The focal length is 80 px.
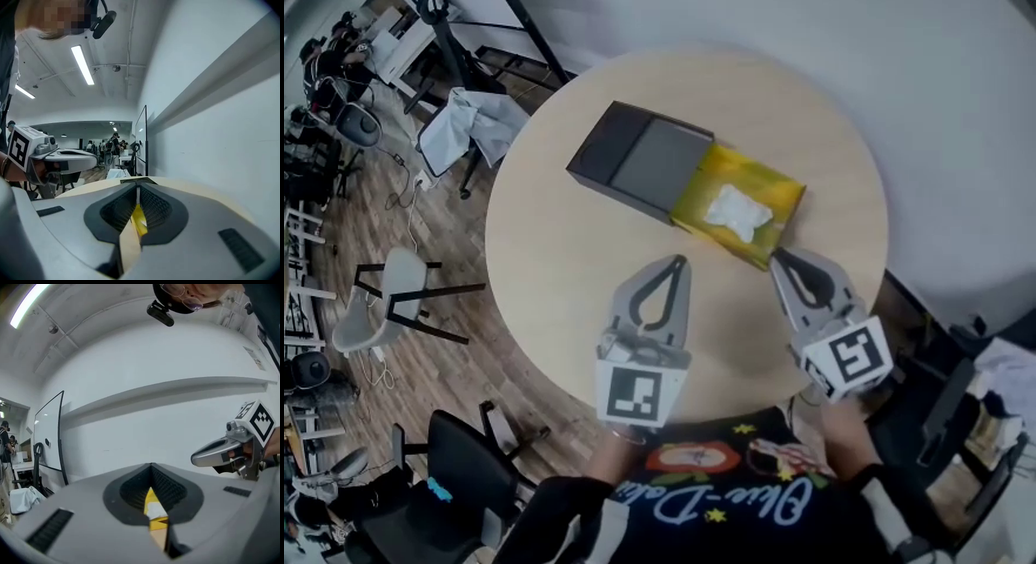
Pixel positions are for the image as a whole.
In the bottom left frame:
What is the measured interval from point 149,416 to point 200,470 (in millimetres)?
694

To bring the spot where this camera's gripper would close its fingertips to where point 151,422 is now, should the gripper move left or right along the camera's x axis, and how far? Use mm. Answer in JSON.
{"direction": "right", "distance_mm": 83}

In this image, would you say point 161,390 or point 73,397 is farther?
point 73,397

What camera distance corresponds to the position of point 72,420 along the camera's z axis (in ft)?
3.311

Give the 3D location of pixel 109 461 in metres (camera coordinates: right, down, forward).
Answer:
(-0.319, 0.386, 0.796)

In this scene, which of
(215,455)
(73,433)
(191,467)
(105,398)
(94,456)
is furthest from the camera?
(73,433)

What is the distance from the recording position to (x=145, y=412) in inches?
30.48

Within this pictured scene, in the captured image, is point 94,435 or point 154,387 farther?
point 94,435

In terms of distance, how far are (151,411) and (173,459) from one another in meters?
0.490

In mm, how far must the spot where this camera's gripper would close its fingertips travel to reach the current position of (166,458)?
651

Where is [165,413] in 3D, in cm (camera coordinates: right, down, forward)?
(23.2, -9.9, 72.7)

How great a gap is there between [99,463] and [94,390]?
2.539 feet

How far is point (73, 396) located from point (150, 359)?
983mm

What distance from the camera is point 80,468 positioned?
0.876 meters

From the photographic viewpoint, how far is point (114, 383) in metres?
0.727

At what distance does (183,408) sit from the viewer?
689 millimetres

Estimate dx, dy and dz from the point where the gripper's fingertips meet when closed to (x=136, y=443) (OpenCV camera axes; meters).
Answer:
(-0.049, 0.127, 0.644)

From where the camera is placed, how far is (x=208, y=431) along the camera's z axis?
23.69 inches

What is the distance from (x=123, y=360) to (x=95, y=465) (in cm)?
119.6

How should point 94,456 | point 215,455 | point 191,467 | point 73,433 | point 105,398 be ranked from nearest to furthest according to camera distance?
1. point 215,455
2. point 191,467
3. point 105,398
4. point 94,456
5. point 73,433

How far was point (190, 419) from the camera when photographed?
661 millimetres

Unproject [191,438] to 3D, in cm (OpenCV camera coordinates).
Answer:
(45.3, 13.0, 63.7)

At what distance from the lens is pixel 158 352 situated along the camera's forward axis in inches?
26.91

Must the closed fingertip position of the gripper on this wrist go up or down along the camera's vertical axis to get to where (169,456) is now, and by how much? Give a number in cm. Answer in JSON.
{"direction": "down", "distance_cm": 23.5}

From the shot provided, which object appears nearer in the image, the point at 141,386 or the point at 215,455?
the point at 215,455

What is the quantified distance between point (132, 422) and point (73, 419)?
0.877m

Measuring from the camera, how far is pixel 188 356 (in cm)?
60.2
